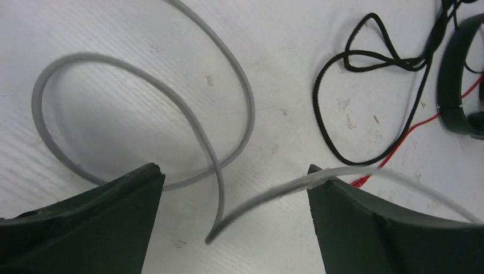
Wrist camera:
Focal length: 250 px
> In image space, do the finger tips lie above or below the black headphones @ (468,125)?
below
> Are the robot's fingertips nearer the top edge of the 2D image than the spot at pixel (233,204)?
yes
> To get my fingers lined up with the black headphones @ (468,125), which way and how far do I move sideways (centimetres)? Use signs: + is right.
29.4
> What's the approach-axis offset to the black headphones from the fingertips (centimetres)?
13.3
